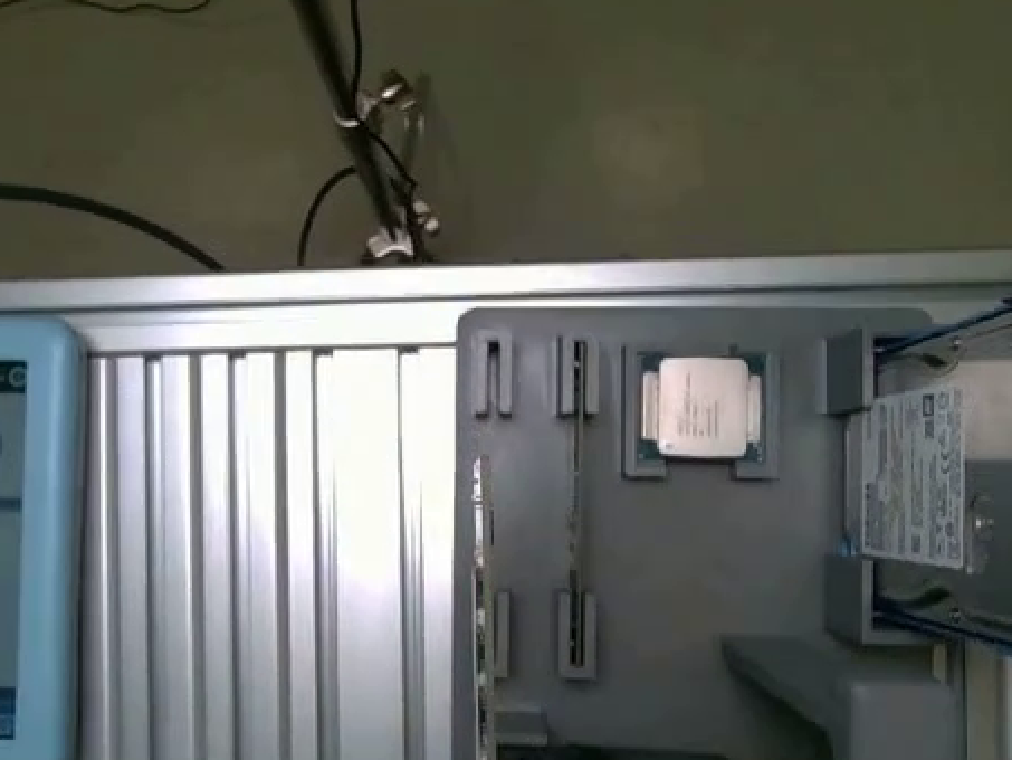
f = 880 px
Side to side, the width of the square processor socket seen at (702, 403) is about 50 millimeters.
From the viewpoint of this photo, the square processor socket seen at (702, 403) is 372 millimeters away.
